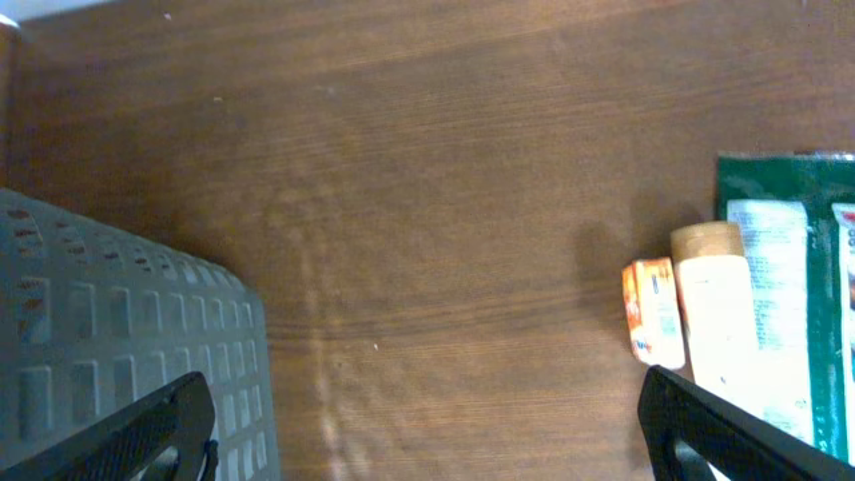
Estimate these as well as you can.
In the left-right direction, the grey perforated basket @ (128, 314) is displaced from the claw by 6 inches to the left.
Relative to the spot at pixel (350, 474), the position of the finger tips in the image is higher.
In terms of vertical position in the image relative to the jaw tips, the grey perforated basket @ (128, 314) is further up.
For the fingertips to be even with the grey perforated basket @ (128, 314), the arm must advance 4 inches.
